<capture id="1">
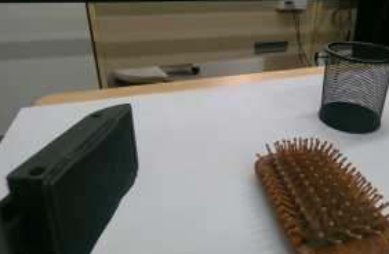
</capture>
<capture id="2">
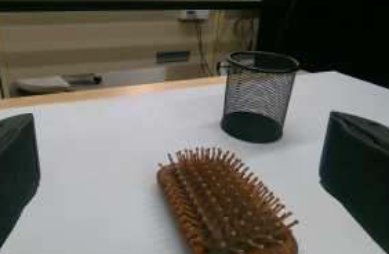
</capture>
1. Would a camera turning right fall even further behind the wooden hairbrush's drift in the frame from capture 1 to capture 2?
yes
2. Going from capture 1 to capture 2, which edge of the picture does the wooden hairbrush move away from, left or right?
right
